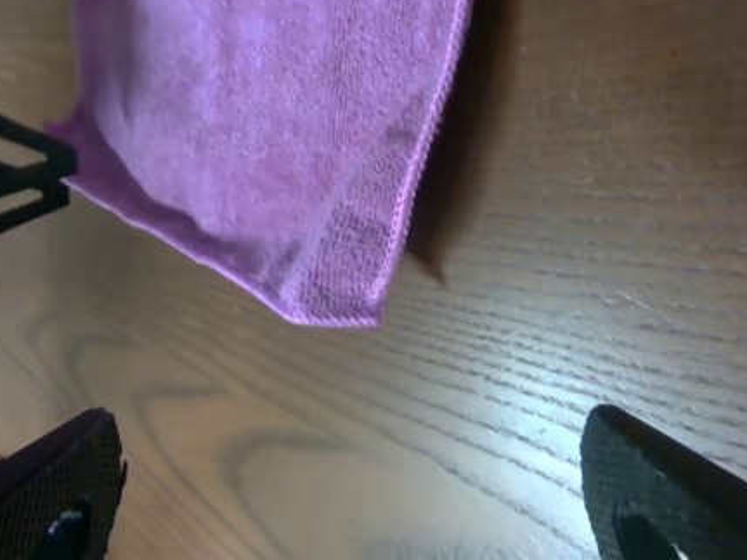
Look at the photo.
(1) The cloth seen at (269, 45), relative to the gripper: left side or right side?
[A] right [B] left
Solution: [B]
(2) Robot, how far forward along the tool axis is the cloth seen at (269, 45) from your fingertips?
[A] 6.7 inches [B] 4.2 inches
Solution: [A]
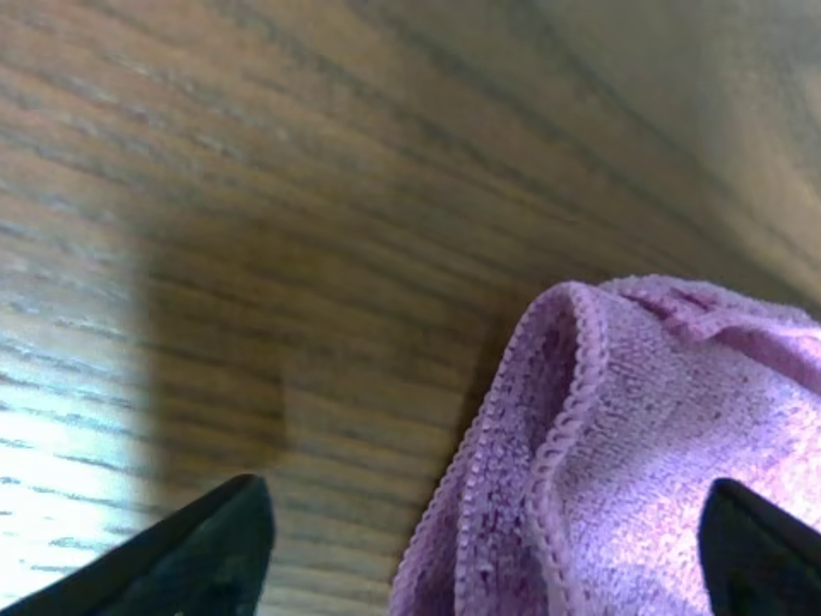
(3) The cloth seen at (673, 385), relative to the gripper: left side or right side?
[A] left [B] right
Solution: [B]
(4) Robot, how far forward along the tool axis is the cloth from your fingertips?
[A] 2.1 inches [B] 0.9 inches [C] 1.4 inches [D] 0.6 inches
Solution: [C]
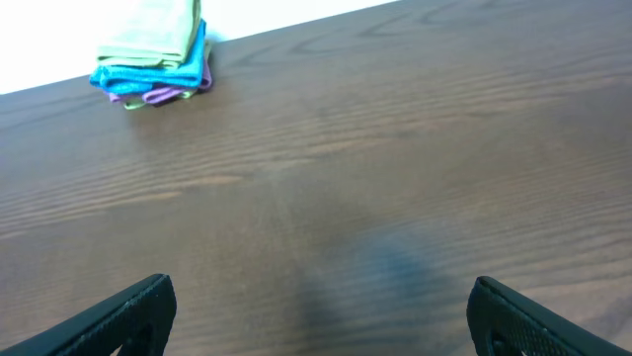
(5) The cloth seen at (148, 41), relative to the gripper: left side or right side?
[A] left [B] right
Solution: [A]
(6) Robot, how far forward along the tool axis is the cloth seen at (148, 41) from your fingertips?
[A] 7.2 inches [B] 13.4 inches [C] 46.1 inches [D] 24.9 inches
Solution: [B]
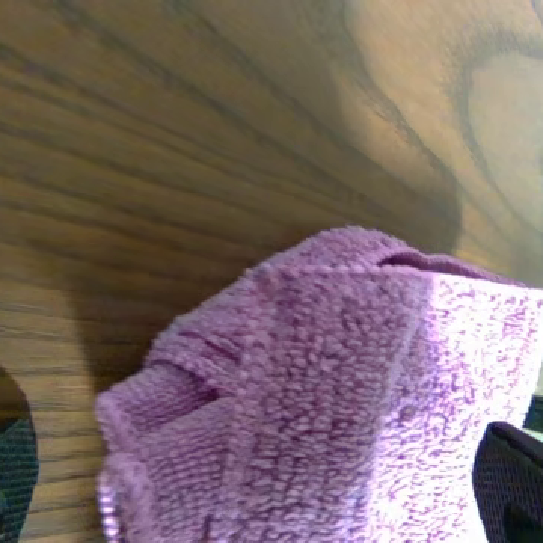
(7) The cloth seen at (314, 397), relative to the gripper: left side or right side?
[A] left [B] right
Solution: [B]
(8) Robot, how far forward along the tool axis is the cloth from your fingertips (inches)?
Solution: 0.2 inches
